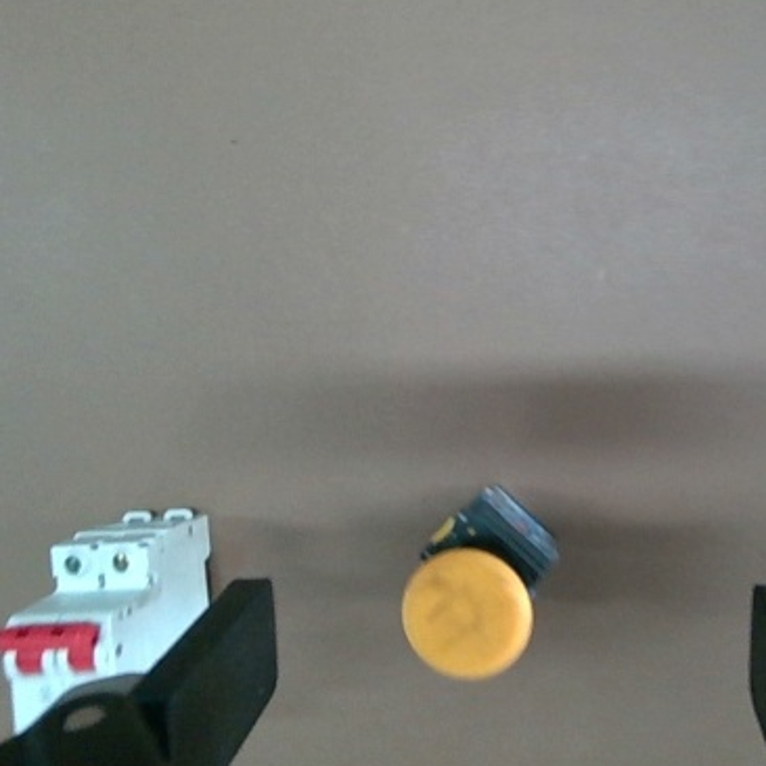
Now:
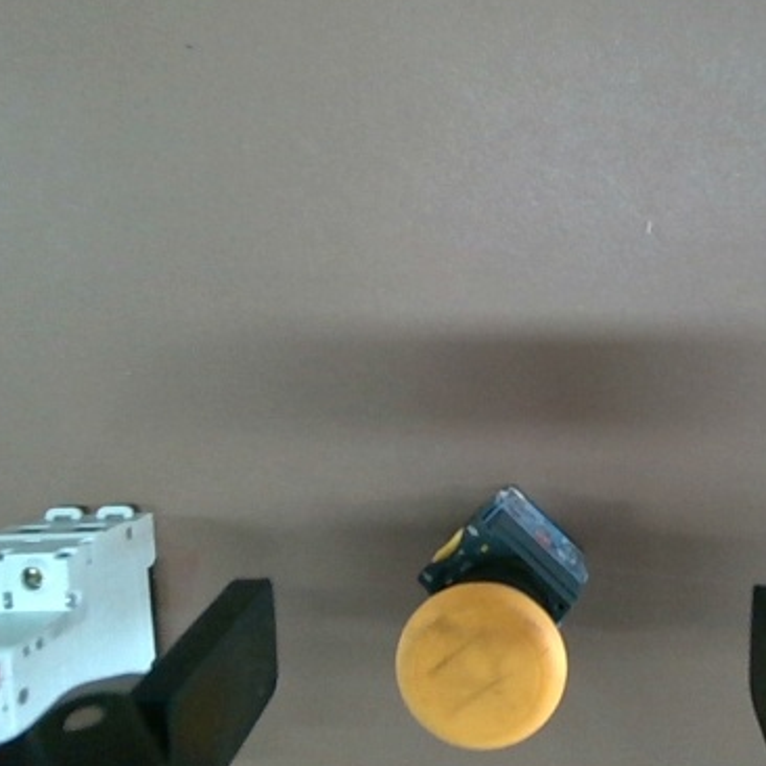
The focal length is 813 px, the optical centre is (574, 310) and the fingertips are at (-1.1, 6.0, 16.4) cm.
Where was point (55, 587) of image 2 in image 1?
[138, 569]
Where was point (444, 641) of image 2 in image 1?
[437, 593]
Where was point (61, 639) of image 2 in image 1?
[144, 610]
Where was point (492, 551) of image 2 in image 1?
[478, 534]
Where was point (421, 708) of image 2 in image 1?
[421, 644]
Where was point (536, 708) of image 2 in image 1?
[509, 642]
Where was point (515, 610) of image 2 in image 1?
[491, 570]
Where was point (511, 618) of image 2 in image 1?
[488, 575]
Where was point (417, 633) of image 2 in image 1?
[417, 588]
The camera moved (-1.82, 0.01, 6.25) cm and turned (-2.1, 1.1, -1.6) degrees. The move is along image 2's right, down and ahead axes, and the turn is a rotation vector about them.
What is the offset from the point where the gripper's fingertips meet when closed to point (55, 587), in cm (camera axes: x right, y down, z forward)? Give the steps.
Same point in image 1: (138, 569)
Lens distortion: small
With the camera's turn undone = (138, 569) rotated by (2.1, -1.1, 1.6) degrees = (116, 527)
Parallax in x = 116 - 55 = 61 px
Pixels from centre = 116 - 574 = -458 px
Depth = (focal length × move right - pixels from centre × move ahead) / parallax = (813 × (-1.82) - (-458) × 6.25) / 61 = (-1479.66 - (-2862.5)) / 61 = 1382.84 / 61 = 22.7 cm
Right of the camera ≈ -14.7 cm
Down from the camera ≈ 7.8 cm
Offset = (right, down, depth) - fingertips = (-14.7, 7.8, 22.7) - (-1.1, 6.0, 16.4) = (-13.6, 1.8, 6.3) cm
Is that point where the fingertips would close? no
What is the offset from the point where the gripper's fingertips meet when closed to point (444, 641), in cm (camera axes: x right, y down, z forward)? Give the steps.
Same point in image 1: (437, 593)
Lens distortion: small
With the camera's turn undone = (437, 593) rotated by (2.1, -1.1, 1.6) degrees = (415, 557)
Parallax in y = 557 - 641 = -84 px
Pixels from centre = 557 - 310 = 247 px
Depth = (focal length × move down - pixels from centre × move ahead) / parallax = (813 × 0.01 - 247 × 6.25) / (-84) = (8.13 - 1543.75) / (-84) = -1535.62 / (-84) = 18.3 cm
Right of the camera = (x - centre x) × depth / focal length = (444 - 574) × 18.3 / 813 = -2.9 cm
Down from the camera = (y - centre y) × depth / focal length = (641 - 310) × 18.3 / 813 = 7.5 cm
Offset = (right, down, depth) - fingertips = (-2.9, 7.5, 18.3) - (-1.1, 6.0, 16.4) = (-1.8, 1.5, 1.9) cm
Is that point where the fingertips would close? no
